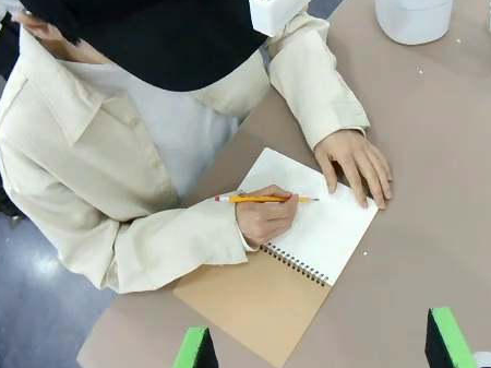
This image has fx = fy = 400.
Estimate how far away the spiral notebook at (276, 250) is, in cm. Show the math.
Actual span ≈ 27.6 cm
Endpoints: (226, 332), (323, 177)
Span in pixels = sqrt((323 - 226)^2 + (332 - 177)^2) = 183 px
Distance from the camera = focal length * actual span / span in pixels = 400 * 27.6 / 183 = 60.3 cm
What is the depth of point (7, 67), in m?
1.310
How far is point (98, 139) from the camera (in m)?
0.494
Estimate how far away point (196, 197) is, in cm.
64.1
